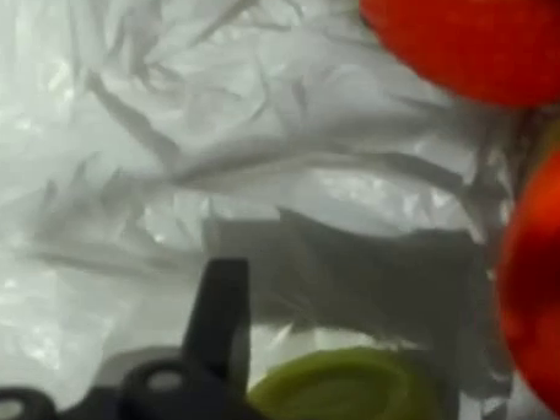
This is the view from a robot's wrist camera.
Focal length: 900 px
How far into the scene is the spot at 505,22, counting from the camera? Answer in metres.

I'd say 0.11 metres.

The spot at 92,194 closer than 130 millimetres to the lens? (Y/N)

N

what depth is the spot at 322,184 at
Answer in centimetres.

Roughly 16 centimetres from the viewpoint.

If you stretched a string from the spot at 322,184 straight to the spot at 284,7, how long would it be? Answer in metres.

Roughly 0.03 metres.

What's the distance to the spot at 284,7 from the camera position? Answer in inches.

Somewhere near 6 inches.

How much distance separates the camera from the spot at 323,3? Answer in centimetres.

Estimated at 14 centimetres.

